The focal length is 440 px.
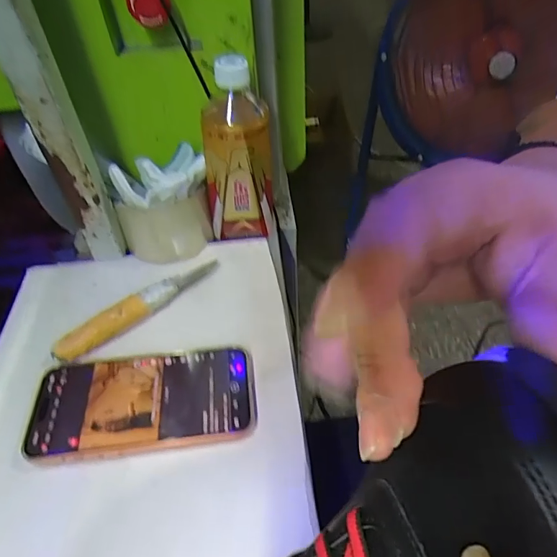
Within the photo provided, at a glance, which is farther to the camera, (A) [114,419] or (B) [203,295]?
(B) [203,295]

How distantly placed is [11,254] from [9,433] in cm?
33.4

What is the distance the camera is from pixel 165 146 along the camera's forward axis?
473 millimetres

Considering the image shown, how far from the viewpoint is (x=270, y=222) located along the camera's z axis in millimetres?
477

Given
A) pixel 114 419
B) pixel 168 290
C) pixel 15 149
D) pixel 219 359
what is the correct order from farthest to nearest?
1. pixel 15 149
2. pixel 168 290
3. pixel 219 359
4. pixel 114 419

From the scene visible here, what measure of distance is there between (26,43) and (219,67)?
5.72 inches

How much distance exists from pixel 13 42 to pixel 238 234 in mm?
253

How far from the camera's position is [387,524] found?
0.135 m

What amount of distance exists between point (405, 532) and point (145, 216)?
0.385 metres

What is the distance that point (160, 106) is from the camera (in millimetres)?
434

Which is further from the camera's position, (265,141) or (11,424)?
(265,141)

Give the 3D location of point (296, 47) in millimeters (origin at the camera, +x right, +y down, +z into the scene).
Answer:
(23, -284, 539)

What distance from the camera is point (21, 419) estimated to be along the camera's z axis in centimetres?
33.5

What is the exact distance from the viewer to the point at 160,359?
14.10 inches

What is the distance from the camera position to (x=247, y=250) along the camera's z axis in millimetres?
470

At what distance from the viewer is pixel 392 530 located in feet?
0.435

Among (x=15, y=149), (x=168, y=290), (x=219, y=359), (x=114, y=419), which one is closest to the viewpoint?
(x=114, y=419)

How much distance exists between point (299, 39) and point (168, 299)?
0.348m

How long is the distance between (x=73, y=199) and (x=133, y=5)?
0.179 m

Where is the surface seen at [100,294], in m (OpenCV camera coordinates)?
(-0.180, 0.016, 0.441)

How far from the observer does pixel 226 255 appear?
461 millimetres

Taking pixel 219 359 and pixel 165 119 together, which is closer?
pixel 219 359

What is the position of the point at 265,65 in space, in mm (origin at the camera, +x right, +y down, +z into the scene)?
(-17, -265, 545)
